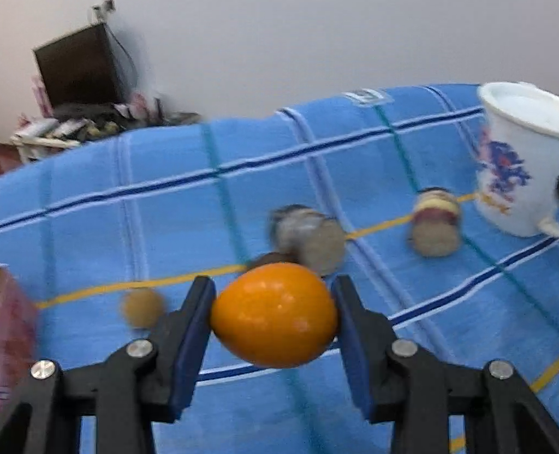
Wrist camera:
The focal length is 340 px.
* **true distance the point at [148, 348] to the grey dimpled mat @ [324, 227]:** Grey dimpled mat not visible
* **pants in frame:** False
* **white mug pixel:** [522, 160]
